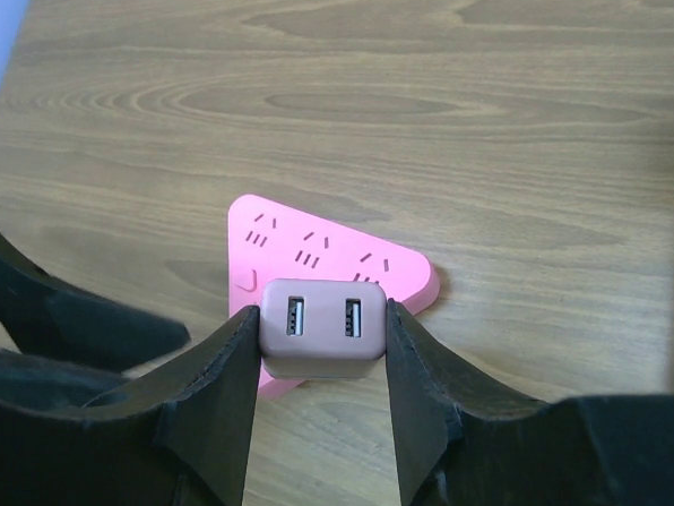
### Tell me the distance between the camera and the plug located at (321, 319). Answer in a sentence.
The z-distance from the camera to the plug located at (321, 319) is 136 mm.

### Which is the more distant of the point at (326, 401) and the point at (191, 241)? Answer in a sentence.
In this photo, of the point at (326, 401) and the point at (191, 241), the more distant one is the point at (191, 241).

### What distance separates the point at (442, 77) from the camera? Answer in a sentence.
The depth of the point at (442, 77) is 302 mm.

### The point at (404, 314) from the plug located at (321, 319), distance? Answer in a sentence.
The distance separating the point at (404, 314) and the plug located at (321, 319) is roughly 25 mm.

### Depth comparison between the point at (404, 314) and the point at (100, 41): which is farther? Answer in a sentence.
Comparing the point at (404, 314) with the point at (100, 41), the object at greater depth is the point at (100, 41).

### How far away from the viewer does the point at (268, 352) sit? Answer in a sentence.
From where the picture was taken, the point at (268, 352) is about 135 mm away.

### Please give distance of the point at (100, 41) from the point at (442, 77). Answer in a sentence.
Taking depth into account, the point at (100, 41) and the point at (442, 77) are 381 mm apart.

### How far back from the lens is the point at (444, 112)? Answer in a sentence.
The point at (444, 112) lies at roughly 296 mm from the camera.

